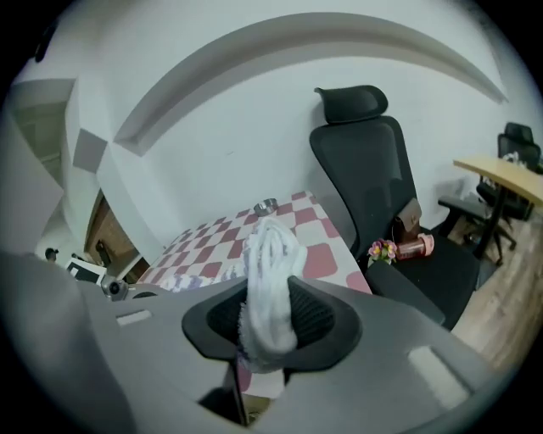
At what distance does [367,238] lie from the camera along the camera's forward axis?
416 mm

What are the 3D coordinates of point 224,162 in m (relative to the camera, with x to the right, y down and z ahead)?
(-0.236, -0.254, 0.578)

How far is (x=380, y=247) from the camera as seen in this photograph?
0.372m

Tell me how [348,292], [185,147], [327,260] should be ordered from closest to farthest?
1. [348,292]
2. [327,260]
3. [185,147]

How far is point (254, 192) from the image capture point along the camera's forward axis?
25.19 inches

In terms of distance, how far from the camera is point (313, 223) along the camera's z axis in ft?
1.106

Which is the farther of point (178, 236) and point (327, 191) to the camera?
point (178, 236)

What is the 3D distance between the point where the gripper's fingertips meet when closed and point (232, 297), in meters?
0.036

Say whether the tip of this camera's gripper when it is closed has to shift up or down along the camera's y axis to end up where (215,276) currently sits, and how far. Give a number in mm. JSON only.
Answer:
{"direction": "down", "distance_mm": 105}

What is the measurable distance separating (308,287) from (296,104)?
2.120 ft

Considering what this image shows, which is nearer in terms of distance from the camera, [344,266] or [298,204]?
[344,266]

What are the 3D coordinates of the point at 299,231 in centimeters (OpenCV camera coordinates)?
(7.0, 4.7, 32.9)

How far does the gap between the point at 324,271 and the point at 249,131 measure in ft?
1.962

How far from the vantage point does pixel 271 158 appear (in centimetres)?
56.3

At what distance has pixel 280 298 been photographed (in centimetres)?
9.7

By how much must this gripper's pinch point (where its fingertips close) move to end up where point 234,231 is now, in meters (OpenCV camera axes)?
(-0.136, 0.015, 0.362)

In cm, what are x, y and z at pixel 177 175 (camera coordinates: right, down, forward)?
(-54.3, -21.9, 61.8)

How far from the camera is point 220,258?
34.9 cm

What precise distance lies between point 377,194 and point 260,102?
613 mm

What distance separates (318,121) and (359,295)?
635 mm

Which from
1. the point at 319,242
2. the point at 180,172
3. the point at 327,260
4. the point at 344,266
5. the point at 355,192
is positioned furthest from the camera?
the point at 180,172

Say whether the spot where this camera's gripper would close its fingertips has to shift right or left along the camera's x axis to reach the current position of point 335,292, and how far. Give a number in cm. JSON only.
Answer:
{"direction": "right", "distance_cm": 4.7}

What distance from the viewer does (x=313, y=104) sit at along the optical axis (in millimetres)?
441

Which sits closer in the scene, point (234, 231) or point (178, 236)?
point (234, 231)

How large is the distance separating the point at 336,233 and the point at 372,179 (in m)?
0.309

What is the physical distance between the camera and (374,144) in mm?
385

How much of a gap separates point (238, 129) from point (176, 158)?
0.395 m
